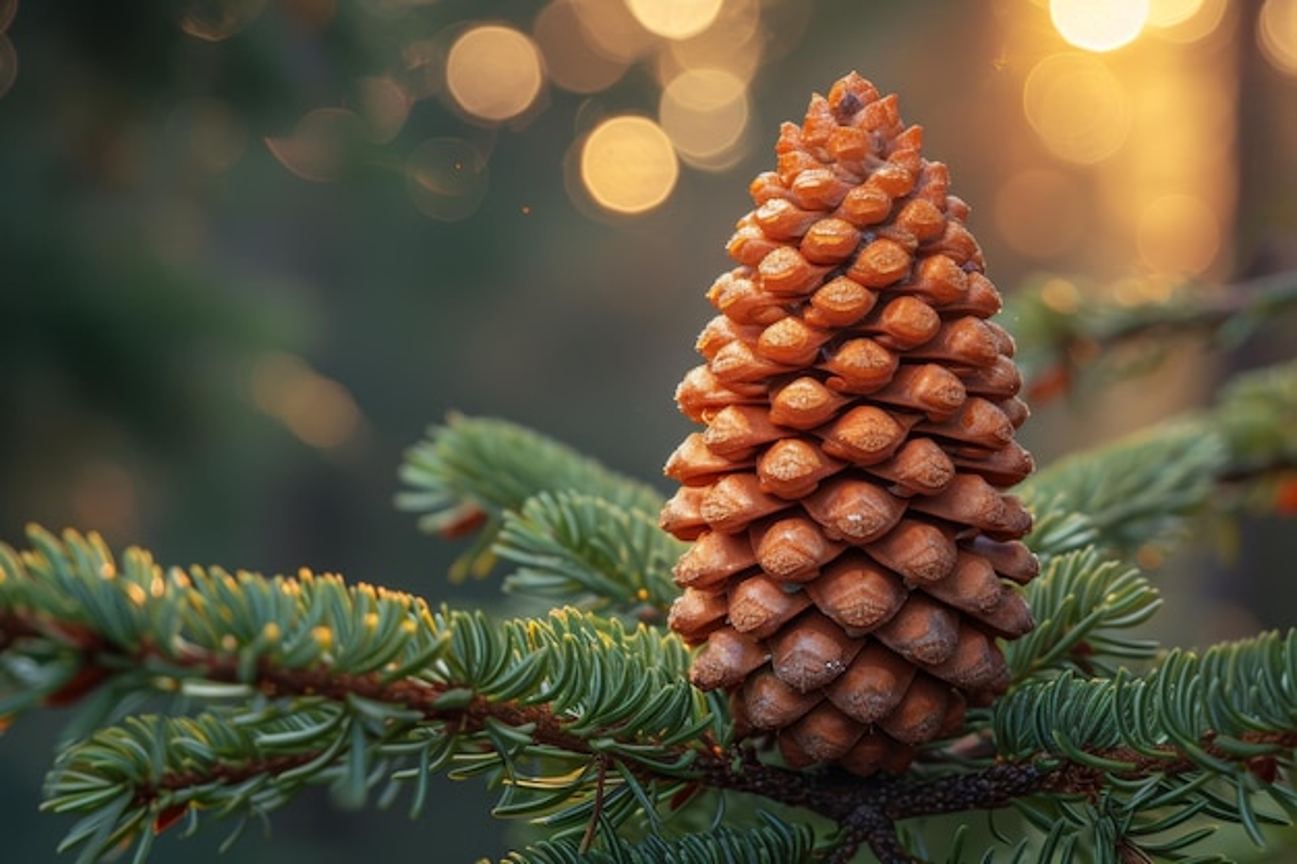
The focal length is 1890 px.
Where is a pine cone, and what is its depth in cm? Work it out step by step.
Location: (854, 454)
Edge pixels: (854, 75), (854, 771)
Span in the image = 771 - 75 = 696 px
True span: about 10.0 cm
Depth = focal length * true span / span in the image = 1890 * 10.0 / 696 = 27.2 cm
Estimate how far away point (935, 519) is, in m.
0.28
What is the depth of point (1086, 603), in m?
0.29
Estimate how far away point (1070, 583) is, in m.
0.29
